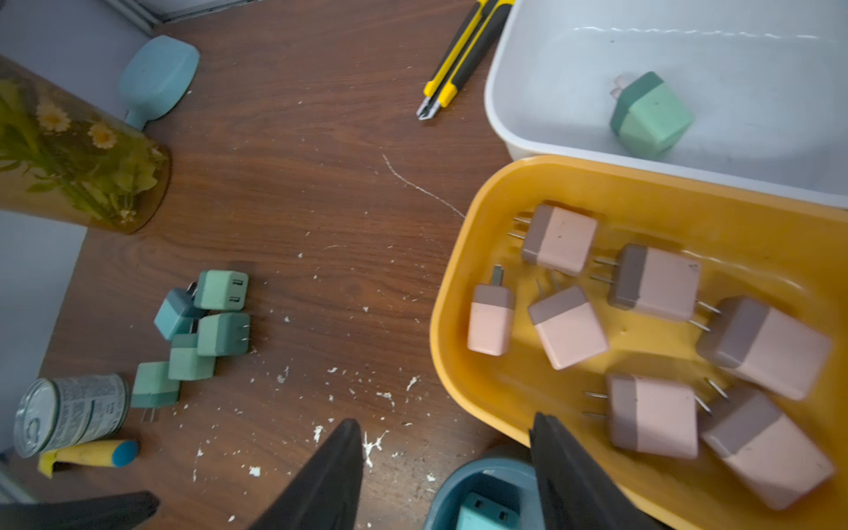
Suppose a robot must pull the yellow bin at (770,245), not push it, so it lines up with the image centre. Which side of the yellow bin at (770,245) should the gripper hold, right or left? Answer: left
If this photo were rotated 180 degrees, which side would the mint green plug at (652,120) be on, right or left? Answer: left
